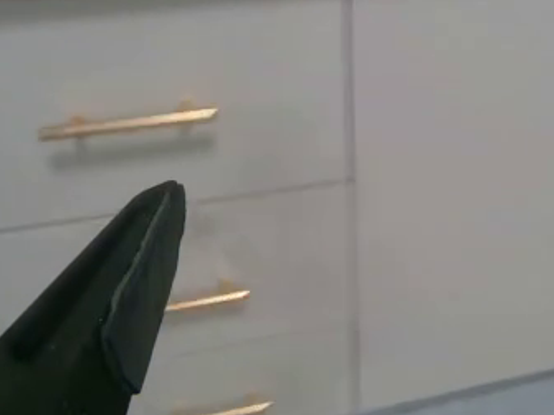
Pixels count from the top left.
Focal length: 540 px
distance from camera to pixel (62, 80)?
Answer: 52.0 cm
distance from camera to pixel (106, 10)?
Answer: 48.6 cm
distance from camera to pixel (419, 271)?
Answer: 72.7 cm
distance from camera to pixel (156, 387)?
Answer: 79.8 cm
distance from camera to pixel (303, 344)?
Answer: 78.3 cm
